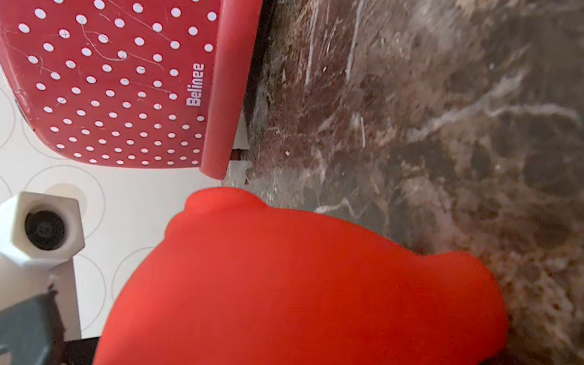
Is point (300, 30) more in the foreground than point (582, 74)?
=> Nope.
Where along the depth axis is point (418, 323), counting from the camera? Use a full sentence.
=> In this image, the depth of point (418, 323) is roughly 9.3 cm.
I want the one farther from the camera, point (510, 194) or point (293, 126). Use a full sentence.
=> Comparing how far point (510, 194) and point (293, 126) are from the camera, the farther is point (293, 126).
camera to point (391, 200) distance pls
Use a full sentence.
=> The estimated depth of point (391, 200) from the camera is 15.3 cm.
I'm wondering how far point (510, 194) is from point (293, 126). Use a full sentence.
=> Going straight from point (293, 126) to point (510, 194) covers 17.0 cm.
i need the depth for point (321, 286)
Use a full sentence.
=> From the viewpoint of this photo, point (321, 286) is 9.1 cm away.
